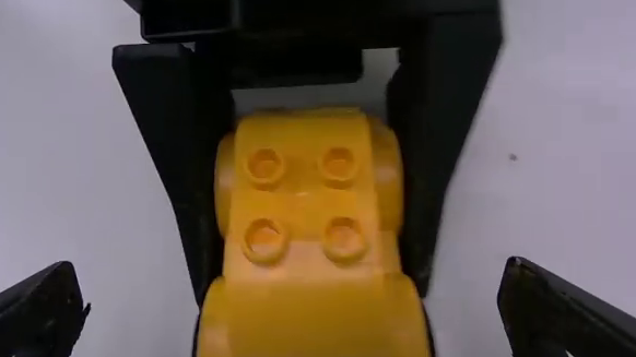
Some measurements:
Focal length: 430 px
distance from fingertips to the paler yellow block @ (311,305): 0.8 centimetres
